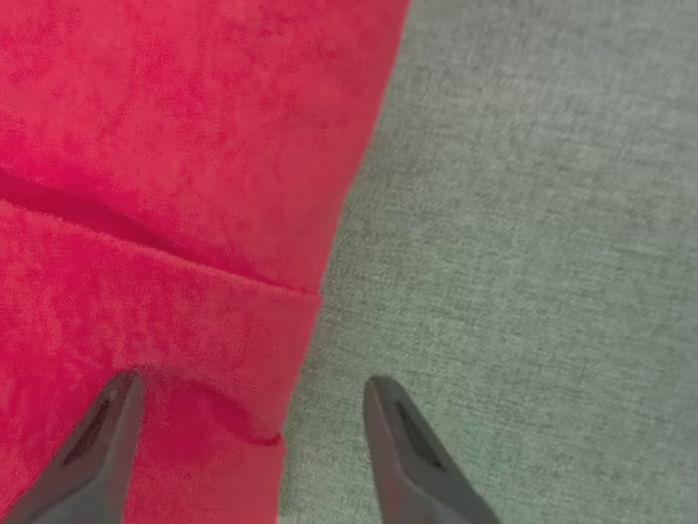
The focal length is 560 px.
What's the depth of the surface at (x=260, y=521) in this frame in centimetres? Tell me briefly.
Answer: Maybe 13.6cm.
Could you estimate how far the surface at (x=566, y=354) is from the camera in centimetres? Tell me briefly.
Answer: 13.3cm from the camera.
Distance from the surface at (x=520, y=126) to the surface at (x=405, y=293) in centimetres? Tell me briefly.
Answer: Roughly 4.3cm in a straight line.
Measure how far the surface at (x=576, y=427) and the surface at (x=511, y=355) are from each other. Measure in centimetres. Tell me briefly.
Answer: 2.1cm
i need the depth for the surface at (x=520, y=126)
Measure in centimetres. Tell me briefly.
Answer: Looks like 13.1cm.
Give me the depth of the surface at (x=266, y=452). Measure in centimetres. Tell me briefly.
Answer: Its depth is about 13.4cm.
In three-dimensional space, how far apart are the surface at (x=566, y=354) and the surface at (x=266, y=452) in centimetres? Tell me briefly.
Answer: 7.2cm
